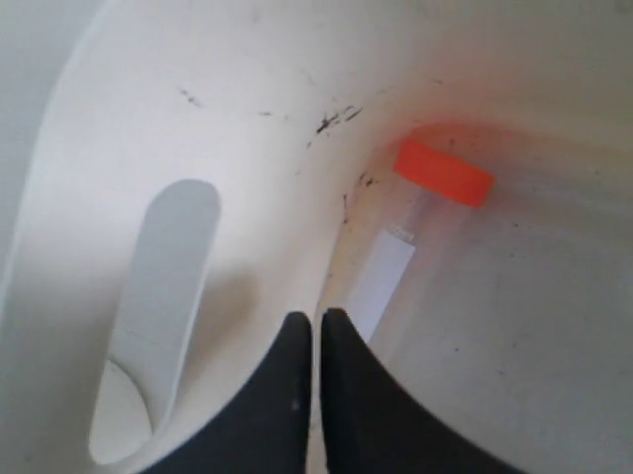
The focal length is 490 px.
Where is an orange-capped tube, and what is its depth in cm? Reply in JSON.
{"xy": [442, 172], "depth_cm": 17.4}
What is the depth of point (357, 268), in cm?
20.1
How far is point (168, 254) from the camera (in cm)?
12.7
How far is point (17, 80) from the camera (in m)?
0.084
